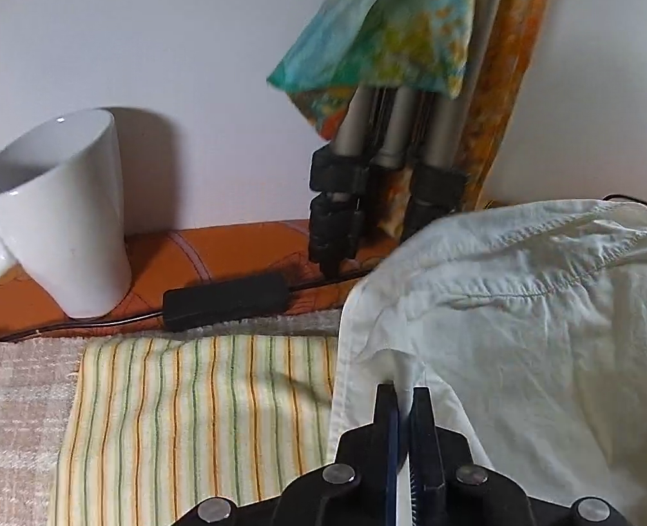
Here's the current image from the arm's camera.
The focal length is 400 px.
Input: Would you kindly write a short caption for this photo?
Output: A black gripper pinches a piece of white fabric beside a striped cloth and a white mug.
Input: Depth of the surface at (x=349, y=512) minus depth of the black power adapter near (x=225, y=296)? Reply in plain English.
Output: Something like -143 mm.
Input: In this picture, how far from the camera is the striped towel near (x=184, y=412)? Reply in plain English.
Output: The depth is 158 mm.
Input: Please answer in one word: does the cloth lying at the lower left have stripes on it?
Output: Yes
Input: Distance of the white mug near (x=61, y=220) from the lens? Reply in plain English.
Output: It's about 153 mm away.
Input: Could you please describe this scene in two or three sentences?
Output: A black gripper at the bottom of the view is closed around a fold of white fabric, next to a striped cloth. Behind them are a white mug, a black box on a cable, and the grey and black legs of what looks like a folded tripod, partly covered by a colorful cloth. A plain, pale wall forms the background.
